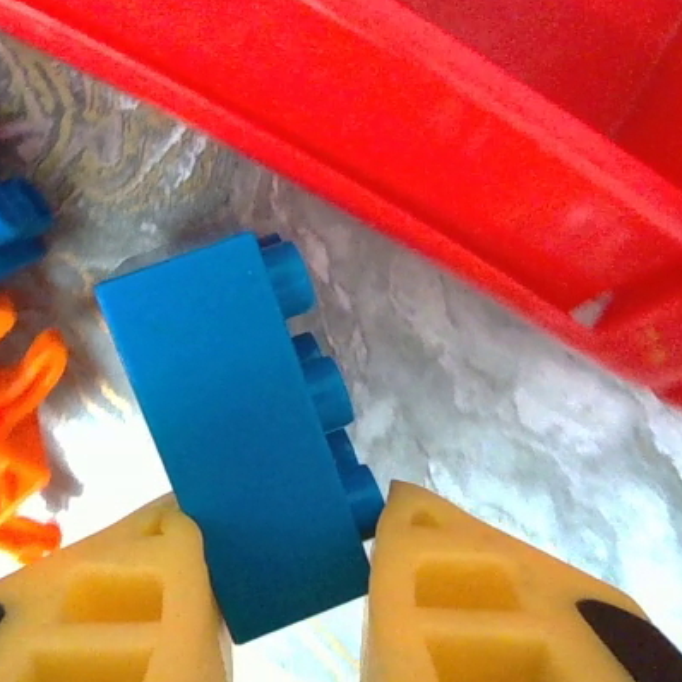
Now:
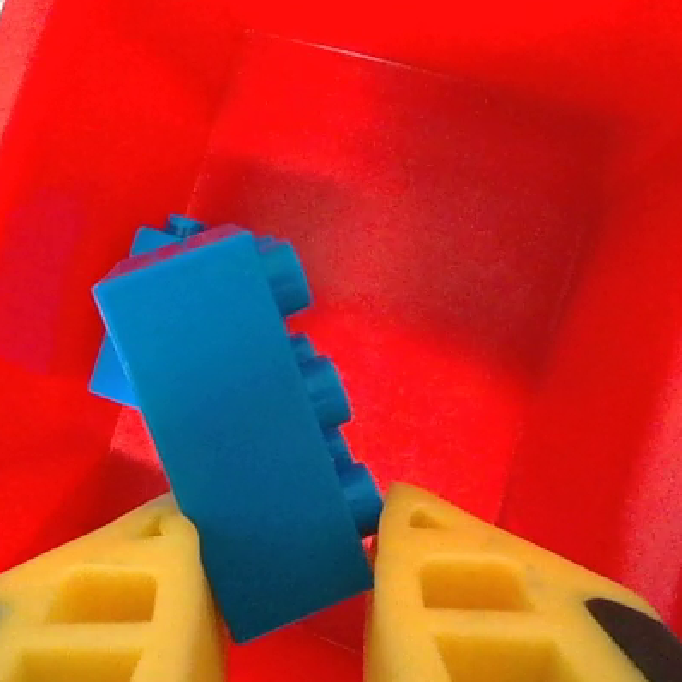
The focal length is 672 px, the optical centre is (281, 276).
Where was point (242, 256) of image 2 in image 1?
moved
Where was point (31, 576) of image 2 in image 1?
on the gripper
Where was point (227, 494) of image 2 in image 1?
moved
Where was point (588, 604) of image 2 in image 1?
on the gripper
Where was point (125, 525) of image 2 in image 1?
on the gripper
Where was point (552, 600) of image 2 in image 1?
on the gripper
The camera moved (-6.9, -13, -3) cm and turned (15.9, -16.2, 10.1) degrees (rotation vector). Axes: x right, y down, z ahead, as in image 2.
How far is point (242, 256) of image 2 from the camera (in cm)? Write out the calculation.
In image 1: it moved, so can't triangulate
Depth by eye ≈ 7.8 cm
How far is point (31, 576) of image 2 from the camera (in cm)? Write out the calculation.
In image 1: it moves with the camera, so can't triangulate
Depth by eye ≈ 6.9 cm
